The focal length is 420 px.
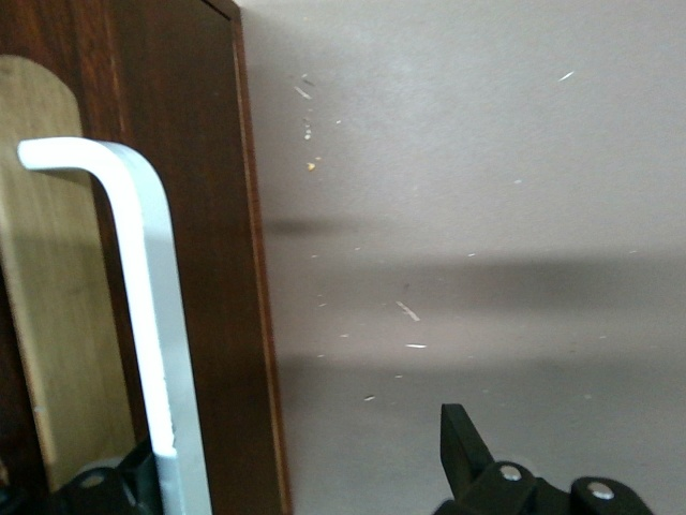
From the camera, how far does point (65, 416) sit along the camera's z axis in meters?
0.118

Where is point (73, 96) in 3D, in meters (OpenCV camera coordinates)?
(-0.085, -0.052, 0.129)

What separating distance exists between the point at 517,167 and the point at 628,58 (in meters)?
0.070

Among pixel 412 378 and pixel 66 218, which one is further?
pixel 412 378

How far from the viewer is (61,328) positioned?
119 millimetres

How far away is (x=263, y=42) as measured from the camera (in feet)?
0.787

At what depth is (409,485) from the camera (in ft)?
0.900

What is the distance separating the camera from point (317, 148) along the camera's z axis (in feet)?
0.801

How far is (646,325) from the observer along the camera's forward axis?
0.729 feet

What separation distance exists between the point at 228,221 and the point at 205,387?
0.282 ft

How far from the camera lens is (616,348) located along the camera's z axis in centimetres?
22.8

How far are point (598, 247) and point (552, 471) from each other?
0.139 m

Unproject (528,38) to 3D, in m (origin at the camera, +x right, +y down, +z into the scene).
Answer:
(0.093, -0.114, 0.209)

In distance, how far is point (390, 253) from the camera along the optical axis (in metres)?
0.247

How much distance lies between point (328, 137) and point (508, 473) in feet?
0.635

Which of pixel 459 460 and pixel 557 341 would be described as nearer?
pixel 459 460

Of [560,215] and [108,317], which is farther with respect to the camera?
[560,215]

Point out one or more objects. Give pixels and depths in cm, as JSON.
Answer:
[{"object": "handle", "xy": [140, 268], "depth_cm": 10.9}]
